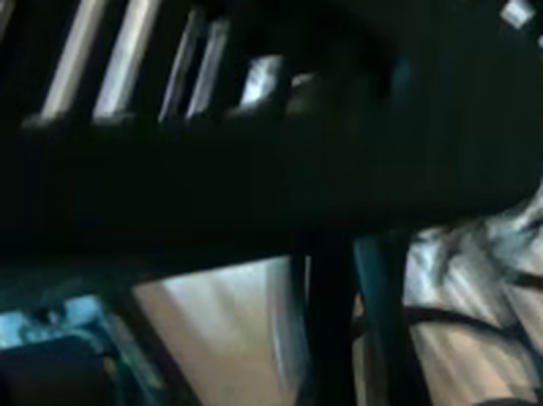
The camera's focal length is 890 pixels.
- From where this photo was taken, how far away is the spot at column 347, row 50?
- 7.5 centimeters.
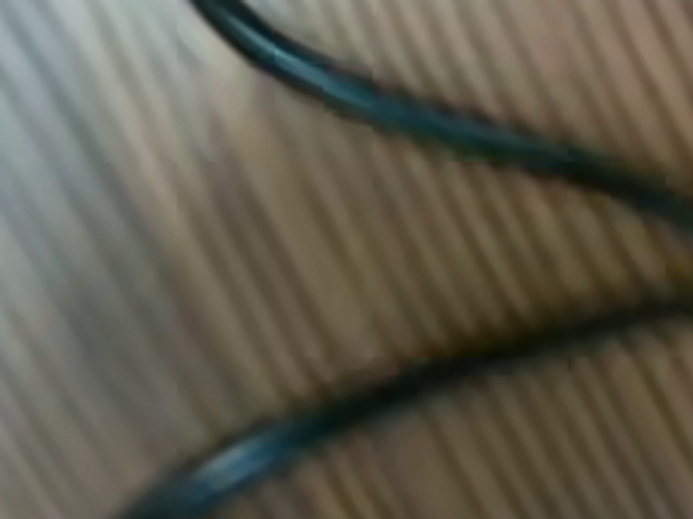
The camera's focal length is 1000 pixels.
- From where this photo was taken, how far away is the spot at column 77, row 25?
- 8.7 centimeters.
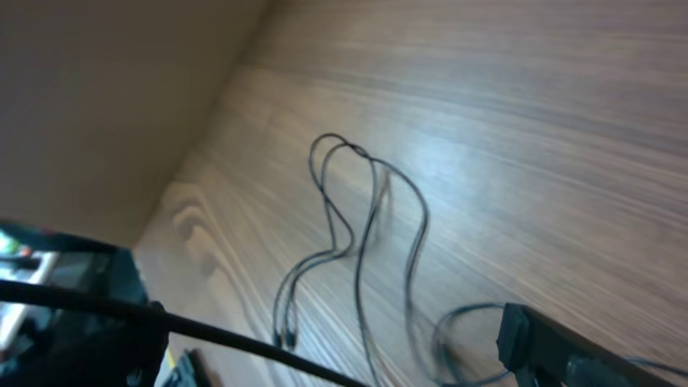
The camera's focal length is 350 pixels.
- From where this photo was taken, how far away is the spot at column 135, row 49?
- 67.2 centimeters.
